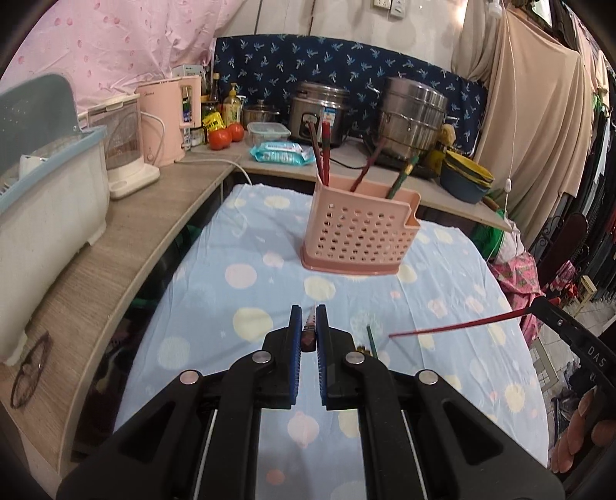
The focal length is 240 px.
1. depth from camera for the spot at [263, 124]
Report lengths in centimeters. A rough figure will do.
84cm
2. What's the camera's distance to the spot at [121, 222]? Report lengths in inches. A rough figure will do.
13in
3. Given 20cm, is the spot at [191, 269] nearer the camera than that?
no
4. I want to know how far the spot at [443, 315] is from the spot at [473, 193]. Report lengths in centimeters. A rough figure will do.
64cm
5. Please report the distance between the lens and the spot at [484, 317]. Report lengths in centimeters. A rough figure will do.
36cm
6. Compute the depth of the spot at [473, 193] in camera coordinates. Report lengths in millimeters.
733mm
